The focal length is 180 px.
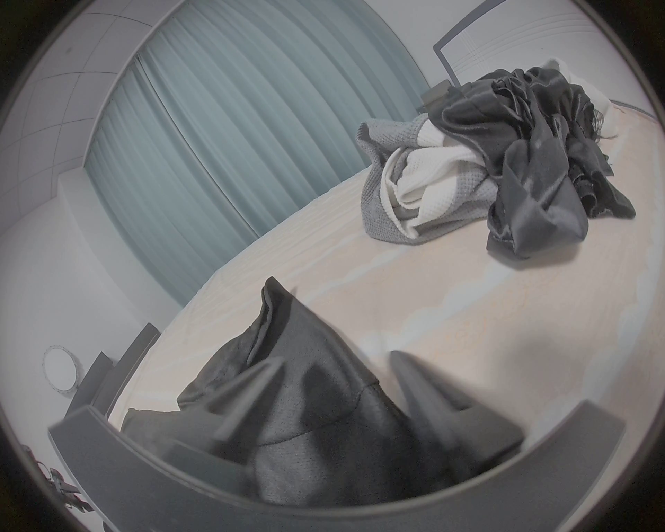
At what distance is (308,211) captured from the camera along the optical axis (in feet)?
2.23

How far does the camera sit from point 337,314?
0.13 metres

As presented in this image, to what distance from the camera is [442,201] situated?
108mm

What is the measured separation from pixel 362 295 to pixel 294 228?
0.47 meters

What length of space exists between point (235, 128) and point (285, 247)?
1.27 meters

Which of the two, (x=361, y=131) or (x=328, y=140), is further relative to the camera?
(x=328, y=140)

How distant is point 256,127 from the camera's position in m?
1.01

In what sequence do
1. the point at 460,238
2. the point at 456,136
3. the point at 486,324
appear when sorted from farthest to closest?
the point at 460,238
the point at 456,136
the point at 486,324

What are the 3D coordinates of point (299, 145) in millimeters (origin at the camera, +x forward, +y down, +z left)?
(1087, -837, 228)

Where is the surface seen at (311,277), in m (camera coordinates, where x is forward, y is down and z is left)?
(0.207, 0.012, 0.024)

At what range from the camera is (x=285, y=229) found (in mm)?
655

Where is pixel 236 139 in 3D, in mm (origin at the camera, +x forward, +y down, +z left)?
(1041, -925, 699)

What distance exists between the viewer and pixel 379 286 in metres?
0.13

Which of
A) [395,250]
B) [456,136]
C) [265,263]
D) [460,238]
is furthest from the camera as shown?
[265,263]

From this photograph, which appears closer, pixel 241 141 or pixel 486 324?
pixel 486 324

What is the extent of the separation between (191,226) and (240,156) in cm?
80.5

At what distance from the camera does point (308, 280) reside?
8.01 inches

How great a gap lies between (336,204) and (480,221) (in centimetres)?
39.4

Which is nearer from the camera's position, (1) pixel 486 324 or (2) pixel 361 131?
(1) pixel 486 324

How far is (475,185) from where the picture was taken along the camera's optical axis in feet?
0.31

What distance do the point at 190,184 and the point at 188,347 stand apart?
153.4 centimetres

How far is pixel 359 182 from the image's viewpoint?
0.56 m

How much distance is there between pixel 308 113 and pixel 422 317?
1.39 m
